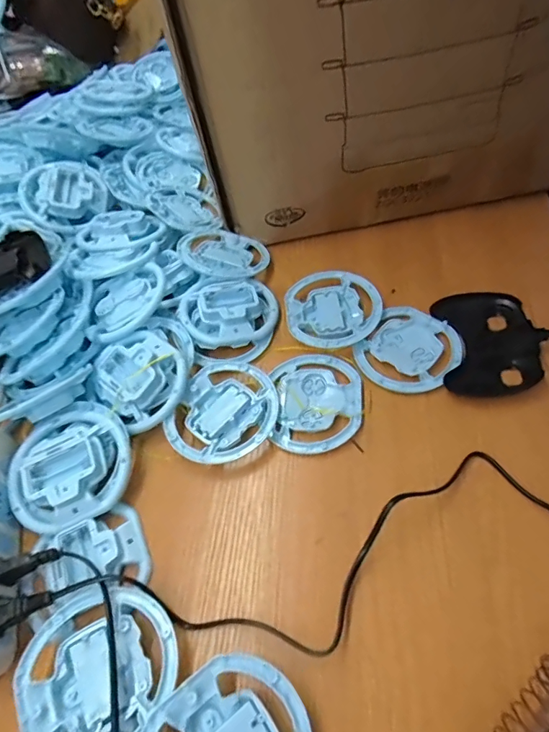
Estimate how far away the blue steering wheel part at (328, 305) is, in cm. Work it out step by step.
Edges: (285, 307), (383, 307)
True size: about 10.6 cm
Size in the image = 383 - 285 = 98 px
Focal length: about 450 px
Distance from the camera = focal length * true size / size in the image = 450 * 10.6 / 98 = 48.7 cm
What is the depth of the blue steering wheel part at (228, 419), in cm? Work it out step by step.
Edges: (163, 422), (276, 421)
True size: about 10.6 cm
Size in the image = sqrt((276 - 163)^2 + (422 - 421)^2) = 113 px
Distance from the camera = focal length * true size / size in the image = 450 * 10.6 / 113 = 42.2 cm
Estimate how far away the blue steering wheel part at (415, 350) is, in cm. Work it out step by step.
Edges: (384, 310), (456, 367)
True size: about 9.3 cm
Size in the image = sqrt((456 - 384)^2 + (367 - 310)^2) = 92 px
Distance from the camera = focal length * true size / size in the image = 450 * 9.3 / 92 = 45.5 cm
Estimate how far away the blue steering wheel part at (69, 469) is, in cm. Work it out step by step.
Edges: (66, 411), (66, 529)
True size: about 10.1 cm
Size in the image = 529 - 411 = 118 px
Distance from the camera = focal length * true size / size in the image = 450 * 10.1 / 118 = 38.5 cm
